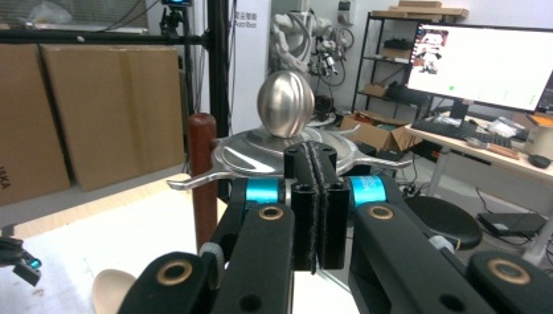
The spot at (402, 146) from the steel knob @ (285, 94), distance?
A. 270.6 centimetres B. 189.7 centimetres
A
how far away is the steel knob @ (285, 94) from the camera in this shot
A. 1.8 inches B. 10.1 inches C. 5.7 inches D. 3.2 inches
C
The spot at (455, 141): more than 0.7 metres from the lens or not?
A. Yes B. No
A
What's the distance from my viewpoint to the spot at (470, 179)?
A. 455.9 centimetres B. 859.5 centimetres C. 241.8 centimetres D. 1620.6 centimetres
C
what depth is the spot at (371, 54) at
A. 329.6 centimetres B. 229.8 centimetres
A
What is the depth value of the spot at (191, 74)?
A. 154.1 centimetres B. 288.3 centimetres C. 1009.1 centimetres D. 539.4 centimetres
A
